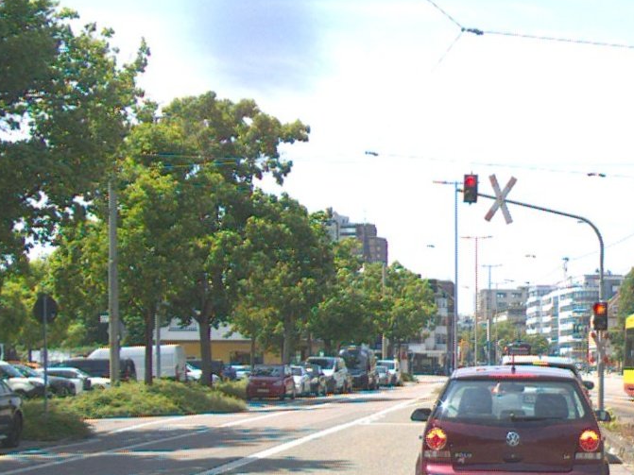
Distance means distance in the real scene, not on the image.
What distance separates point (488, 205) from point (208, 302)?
83.3ft

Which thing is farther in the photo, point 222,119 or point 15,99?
point 222,119

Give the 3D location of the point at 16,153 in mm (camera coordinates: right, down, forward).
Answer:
(-6055, -1596, 32551)

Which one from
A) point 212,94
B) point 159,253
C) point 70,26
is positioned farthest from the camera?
point 212,94

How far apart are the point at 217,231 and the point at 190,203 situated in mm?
12305

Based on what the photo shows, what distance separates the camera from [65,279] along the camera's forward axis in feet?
205

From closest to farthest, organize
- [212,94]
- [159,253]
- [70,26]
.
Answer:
[70,26] < [159,253] < [212,94]

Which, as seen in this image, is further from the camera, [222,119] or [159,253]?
[222,119]

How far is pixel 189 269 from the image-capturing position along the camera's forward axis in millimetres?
53455

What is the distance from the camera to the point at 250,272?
2469 inches

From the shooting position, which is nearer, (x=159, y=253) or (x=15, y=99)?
(x=15, y=99)

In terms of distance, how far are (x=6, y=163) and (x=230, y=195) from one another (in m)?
29.8

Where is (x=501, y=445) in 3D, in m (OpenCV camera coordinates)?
(1.44, 1.57, 11.97)

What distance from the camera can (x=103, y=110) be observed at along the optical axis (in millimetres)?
34462

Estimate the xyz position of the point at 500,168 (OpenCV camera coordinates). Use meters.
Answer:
(4.99, -1.81, 41.65)

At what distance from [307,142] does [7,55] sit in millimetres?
33750

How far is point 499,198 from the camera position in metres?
41.7

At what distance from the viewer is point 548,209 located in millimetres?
41602

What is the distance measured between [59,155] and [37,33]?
2766 millimetres

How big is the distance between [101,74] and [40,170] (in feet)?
9.37

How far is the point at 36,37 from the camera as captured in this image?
32.0 m

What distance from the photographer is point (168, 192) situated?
52643mm

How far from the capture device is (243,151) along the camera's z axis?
62.6 meters
